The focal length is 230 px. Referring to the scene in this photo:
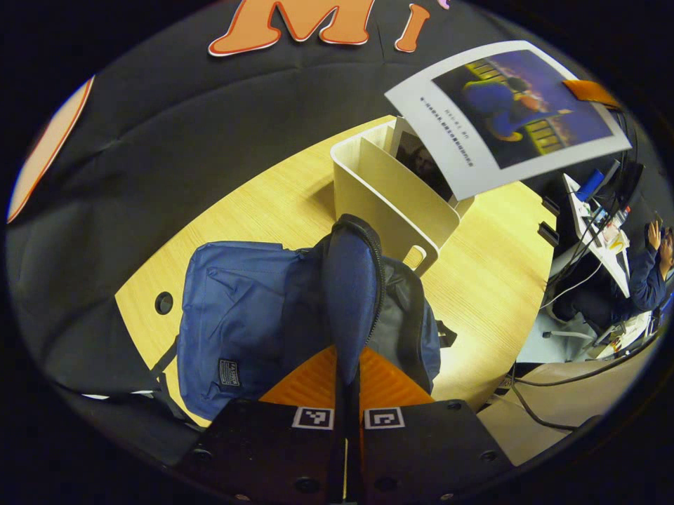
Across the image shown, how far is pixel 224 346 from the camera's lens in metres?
0.261

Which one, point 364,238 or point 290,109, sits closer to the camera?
point 364,238

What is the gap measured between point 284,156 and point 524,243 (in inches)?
25.21

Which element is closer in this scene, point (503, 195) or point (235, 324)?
point (235, 324)

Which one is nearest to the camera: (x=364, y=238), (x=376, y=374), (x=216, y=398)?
(x=376, y=374)

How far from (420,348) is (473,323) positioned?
5.64 inches

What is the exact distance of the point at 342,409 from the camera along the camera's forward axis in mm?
70

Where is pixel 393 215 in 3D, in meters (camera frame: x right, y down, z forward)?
(0.075, -0.056, 0.287)

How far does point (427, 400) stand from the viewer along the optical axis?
0.070 meters

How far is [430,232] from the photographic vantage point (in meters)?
0.366

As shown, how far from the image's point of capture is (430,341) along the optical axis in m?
0.290

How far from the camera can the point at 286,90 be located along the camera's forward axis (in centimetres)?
32.7

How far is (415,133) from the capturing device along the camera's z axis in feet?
0.952

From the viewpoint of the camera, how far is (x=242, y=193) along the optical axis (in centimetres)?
45.7

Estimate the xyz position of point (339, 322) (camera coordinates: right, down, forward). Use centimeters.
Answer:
(0.1, 4.6, 12.4)

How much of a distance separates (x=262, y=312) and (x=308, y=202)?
269mm

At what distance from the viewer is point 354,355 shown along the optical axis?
11.1 centimetres

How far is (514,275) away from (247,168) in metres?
0.644

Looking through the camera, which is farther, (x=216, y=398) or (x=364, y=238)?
(x=216, y=398)

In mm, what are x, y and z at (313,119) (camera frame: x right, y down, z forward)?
(-58, -368, 456)

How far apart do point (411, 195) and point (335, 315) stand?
11.20 inches

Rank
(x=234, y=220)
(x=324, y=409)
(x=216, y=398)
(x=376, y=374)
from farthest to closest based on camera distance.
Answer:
(x=234, y=220)
(x=216, y=398)
(x=376, y=374)
(x=324, y=409)

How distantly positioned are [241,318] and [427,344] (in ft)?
0.896
